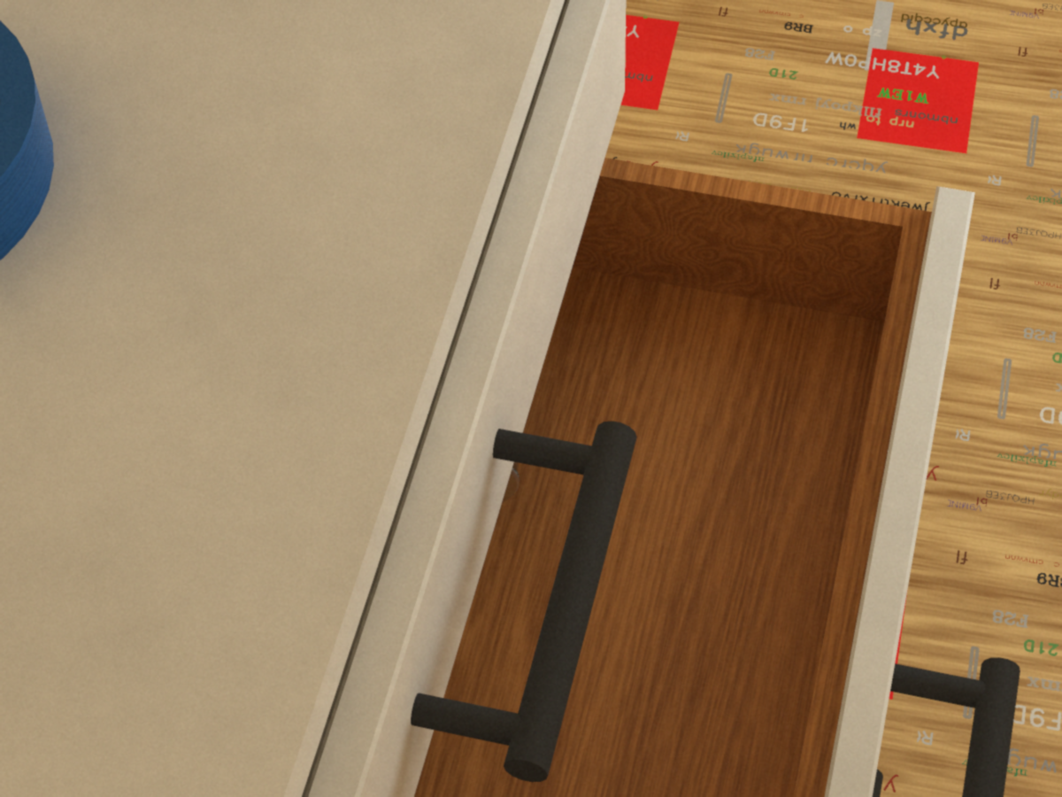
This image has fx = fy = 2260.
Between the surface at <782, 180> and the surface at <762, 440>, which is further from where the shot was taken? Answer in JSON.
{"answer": "surface at <782, 180>"}
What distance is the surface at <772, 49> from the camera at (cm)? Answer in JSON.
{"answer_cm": 118.4}
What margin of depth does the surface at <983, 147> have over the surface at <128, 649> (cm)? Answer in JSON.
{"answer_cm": 63.6}
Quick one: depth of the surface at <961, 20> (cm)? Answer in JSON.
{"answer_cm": 119.3}
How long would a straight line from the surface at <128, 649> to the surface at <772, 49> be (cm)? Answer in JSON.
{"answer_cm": 75.2}
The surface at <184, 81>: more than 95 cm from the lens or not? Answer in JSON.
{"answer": false}
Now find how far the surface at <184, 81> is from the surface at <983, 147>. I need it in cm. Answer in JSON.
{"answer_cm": 62.5}
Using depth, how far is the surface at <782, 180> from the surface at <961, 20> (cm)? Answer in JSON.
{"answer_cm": 14.9}
